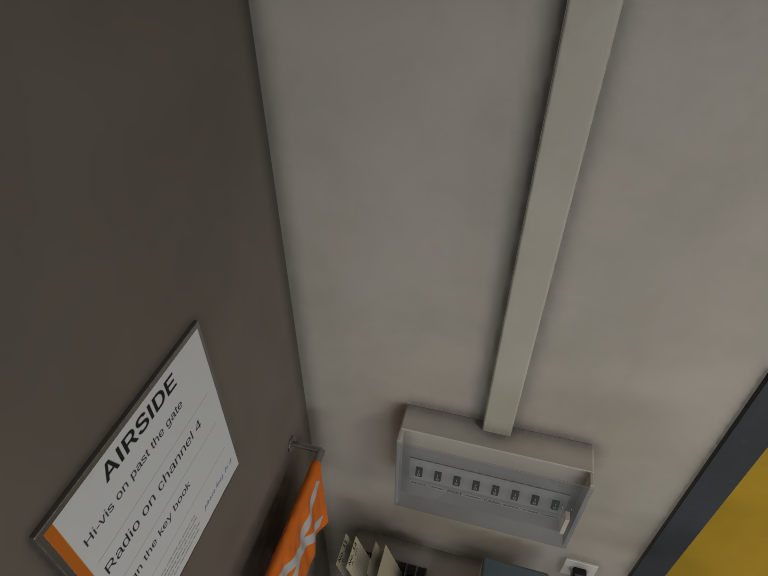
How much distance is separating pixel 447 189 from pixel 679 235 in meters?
0.347

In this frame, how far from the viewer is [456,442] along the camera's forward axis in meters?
1.169

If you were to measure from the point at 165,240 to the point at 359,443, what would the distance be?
87.5 centimetres

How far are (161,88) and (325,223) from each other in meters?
0.402

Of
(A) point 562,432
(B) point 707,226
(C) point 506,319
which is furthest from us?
(A) point 562,432

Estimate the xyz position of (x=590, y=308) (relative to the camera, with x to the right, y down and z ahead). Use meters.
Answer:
(0.350, 0.035, 0.944)

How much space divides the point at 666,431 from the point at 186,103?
1.021 m

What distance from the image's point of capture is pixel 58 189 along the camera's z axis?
19.85 inches

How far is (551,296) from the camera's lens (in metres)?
0.949

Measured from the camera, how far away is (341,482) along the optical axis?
1550 mm

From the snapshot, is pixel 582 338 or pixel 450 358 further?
pixel 450 358

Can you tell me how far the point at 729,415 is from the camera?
1.014 m

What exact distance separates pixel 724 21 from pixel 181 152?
65.2cm

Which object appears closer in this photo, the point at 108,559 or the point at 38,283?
the point at 38,283

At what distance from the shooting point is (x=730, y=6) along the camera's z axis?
2.054ft

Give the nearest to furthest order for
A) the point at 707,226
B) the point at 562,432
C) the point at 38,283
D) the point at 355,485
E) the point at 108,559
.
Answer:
1. the point at 38,283
2. the point at 108,559
3. the point at 707,226
4. the point at 562,432
5. the point at 355,485

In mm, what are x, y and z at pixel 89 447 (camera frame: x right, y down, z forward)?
(-321, 174, 607)

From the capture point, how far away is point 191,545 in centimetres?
86.8

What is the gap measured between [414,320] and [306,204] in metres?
0.303

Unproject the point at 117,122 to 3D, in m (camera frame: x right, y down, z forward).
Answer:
(-0.269, -0.167, 0.562)

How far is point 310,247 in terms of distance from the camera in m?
1.024

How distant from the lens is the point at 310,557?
4.272ft

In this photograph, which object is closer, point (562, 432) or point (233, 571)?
point (233, 571)
